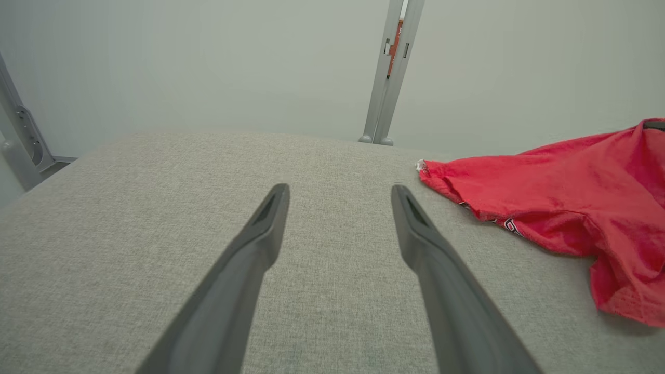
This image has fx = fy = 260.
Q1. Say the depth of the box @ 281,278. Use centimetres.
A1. not in this picture

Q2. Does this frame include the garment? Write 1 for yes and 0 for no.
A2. 1

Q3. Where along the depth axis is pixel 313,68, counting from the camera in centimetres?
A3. roughly 66.6 cm

